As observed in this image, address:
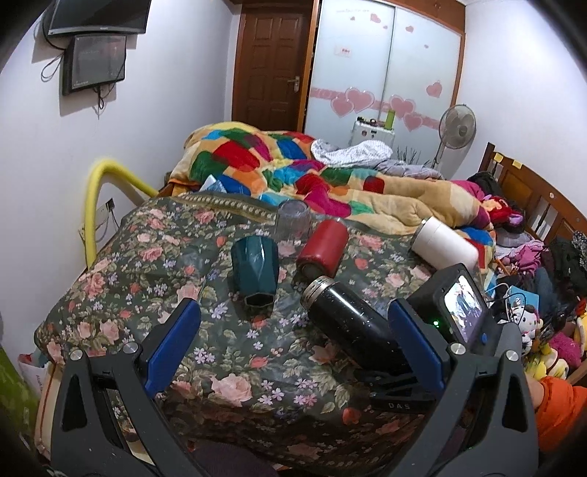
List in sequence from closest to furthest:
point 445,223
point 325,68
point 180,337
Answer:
point 180,337, point 445,223, point 325,68

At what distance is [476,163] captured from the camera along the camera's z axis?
1401 mm

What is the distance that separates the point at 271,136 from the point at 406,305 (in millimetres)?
1159

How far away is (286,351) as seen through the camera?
266 millimetres

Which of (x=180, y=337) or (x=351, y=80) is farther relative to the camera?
(x=351, y=80)

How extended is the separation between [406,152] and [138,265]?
2.41 m

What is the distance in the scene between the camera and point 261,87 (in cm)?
232.3

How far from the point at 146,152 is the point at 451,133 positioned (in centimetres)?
235.9

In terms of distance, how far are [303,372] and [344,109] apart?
7.275 ft

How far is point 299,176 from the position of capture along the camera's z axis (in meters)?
0.86

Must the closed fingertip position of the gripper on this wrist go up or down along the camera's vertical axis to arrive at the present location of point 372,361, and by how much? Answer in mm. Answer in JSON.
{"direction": "down", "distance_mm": 101}

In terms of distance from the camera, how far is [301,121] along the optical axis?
1991mm

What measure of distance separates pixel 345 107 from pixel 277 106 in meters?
0.98

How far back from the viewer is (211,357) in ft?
0.81

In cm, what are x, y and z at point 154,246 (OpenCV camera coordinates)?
(-30.0, 2.0, 41.9)

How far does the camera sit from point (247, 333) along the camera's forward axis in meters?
0.28

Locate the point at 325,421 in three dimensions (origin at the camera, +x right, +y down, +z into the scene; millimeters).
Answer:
(39, 221, 201)

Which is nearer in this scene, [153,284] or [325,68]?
[153,284]

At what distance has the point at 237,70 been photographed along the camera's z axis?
7.147 ft

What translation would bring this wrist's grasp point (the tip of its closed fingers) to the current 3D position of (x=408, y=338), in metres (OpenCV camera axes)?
(0.052, 0.011, -0.046)

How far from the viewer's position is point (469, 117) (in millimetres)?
1260

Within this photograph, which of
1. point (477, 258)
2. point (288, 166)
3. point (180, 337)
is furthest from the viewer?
point (288, 166)

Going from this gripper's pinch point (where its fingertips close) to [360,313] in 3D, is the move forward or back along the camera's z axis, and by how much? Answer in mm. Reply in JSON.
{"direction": "forward", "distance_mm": 108}

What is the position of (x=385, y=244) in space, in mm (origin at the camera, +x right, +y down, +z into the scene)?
(193, 18, 446)

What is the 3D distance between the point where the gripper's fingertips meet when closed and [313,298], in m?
0.13

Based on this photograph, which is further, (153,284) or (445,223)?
(445,223)

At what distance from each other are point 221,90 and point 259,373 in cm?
291.3
